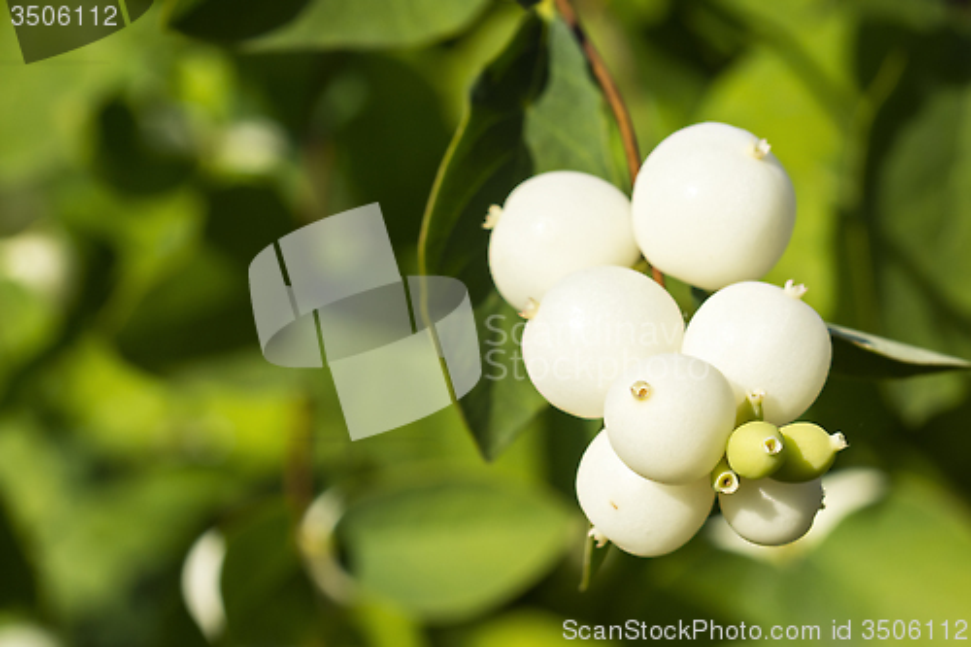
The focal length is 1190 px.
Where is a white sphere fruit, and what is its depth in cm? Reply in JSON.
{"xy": [713, 206], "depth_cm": 9.1}
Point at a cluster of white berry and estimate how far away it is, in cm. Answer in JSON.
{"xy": [661, 360], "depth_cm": 8.3}
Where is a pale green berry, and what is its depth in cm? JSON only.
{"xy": [771, 510], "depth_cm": 8.8}
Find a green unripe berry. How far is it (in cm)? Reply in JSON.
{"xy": [808, 451], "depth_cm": 8.5}
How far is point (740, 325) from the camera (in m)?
0.086
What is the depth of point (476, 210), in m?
0.112
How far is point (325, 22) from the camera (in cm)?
12.6
